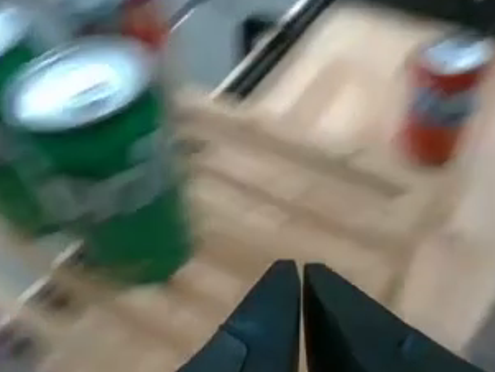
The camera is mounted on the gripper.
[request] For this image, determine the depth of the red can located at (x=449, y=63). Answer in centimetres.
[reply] 47.8 cm, roughly.
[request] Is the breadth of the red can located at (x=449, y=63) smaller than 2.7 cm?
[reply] No
